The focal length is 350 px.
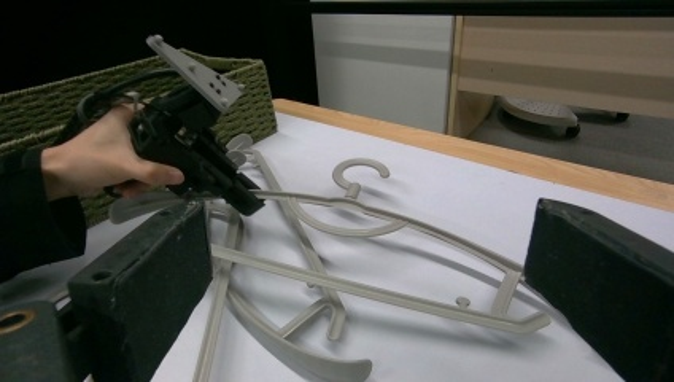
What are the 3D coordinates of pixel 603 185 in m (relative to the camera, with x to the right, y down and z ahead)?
(0.317, -0.006, 0.407)

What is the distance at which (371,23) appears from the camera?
154.0cm

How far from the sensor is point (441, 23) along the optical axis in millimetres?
1371

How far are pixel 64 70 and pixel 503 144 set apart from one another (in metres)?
1.734

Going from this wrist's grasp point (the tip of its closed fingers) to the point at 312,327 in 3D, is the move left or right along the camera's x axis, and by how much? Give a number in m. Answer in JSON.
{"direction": "left", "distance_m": 0.028}

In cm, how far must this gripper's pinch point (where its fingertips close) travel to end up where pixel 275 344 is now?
19.1

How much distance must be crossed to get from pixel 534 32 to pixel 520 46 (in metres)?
0.063

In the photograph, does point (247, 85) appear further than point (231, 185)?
Yes

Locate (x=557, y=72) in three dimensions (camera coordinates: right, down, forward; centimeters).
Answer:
(79.0, -42.3, 122.8)

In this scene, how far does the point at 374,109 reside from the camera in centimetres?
174.2

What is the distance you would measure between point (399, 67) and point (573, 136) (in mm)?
918

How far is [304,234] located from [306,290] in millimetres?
68

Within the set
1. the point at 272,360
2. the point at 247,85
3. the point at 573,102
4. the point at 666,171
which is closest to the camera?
the point at 272,360

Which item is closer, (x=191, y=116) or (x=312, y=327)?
(x=312, y=327)

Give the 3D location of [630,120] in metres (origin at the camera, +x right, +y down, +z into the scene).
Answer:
(1.488, -0.356, 1.737)

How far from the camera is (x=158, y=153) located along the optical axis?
0.968 ft

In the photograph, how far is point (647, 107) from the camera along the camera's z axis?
112.0 centimetres

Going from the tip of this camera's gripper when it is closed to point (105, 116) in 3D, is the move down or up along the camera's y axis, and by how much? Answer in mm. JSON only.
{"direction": "up", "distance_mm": 71}

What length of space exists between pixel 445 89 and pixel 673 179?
3.041ft

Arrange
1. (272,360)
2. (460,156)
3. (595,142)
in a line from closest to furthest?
(272,360) → (460,156) → (595,142)

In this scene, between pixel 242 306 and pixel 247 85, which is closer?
pixel 242 306

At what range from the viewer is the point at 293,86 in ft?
5.339

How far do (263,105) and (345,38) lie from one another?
1247 mm

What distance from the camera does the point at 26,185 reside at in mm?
280

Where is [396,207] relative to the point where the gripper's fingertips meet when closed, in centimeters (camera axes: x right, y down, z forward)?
(5.9, 1.3, 28.1)

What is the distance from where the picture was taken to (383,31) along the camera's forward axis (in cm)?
152.1

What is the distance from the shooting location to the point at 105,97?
30.1cm
